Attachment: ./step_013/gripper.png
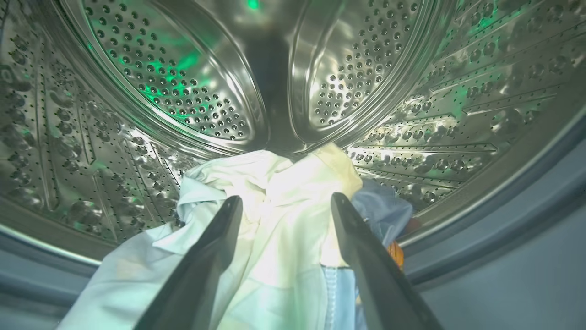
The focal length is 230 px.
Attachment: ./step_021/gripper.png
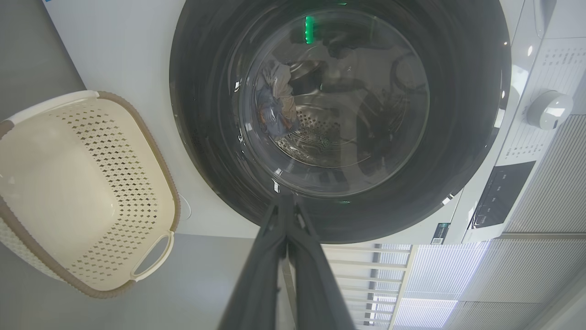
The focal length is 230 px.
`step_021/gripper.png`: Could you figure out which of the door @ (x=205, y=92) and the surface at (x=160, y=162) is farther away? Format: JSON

{"estimate": "surface at (x=160, y=162)"}

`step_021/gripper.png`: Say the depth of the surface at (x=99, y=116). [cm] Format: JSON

{"estimate_cm": 36.5}

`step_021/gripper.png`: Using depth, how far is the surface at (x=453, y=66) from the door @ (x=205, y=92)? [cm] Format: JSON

{"estimate_cm": 33.4}

